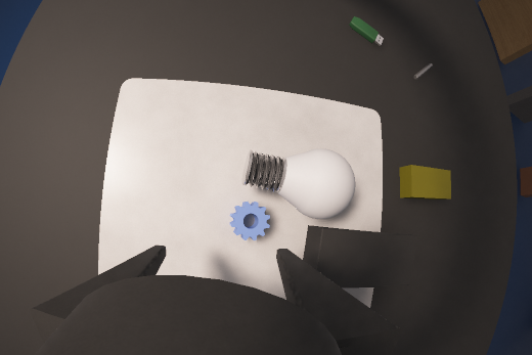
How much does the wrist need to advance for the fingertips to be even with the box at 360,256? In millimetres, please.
~35 millimetres

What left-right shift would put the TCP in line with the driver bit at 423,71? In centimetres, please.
right 23.4 centimetres

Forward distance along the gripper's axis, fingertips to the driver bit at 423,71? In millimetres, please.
~128 millimetres

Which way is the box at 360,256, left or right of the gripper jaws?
right

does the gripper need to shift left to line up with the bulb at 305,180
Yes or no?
no

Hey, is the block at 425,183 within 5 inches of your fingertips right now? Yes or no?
no

